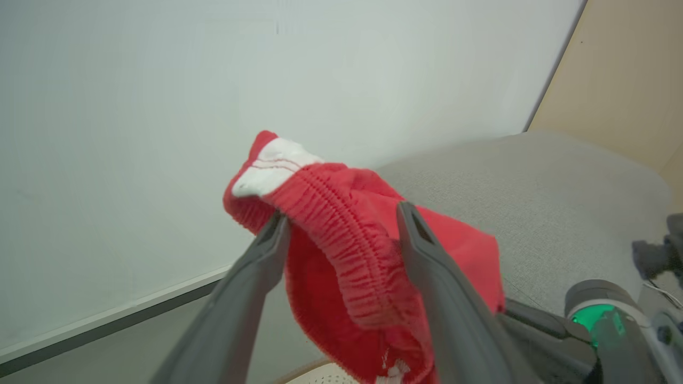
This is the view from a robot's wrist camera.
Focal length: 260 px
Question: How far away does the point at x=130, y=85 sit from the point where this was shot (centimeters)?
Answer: 37.4 cm

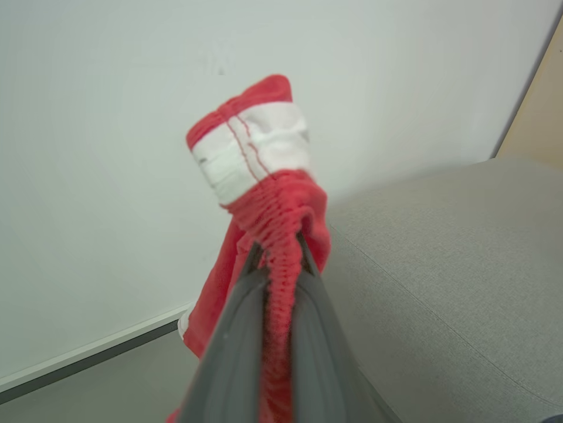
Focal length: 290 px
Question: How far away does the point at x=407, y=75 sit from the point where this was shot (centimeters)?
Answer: 67.3 cm

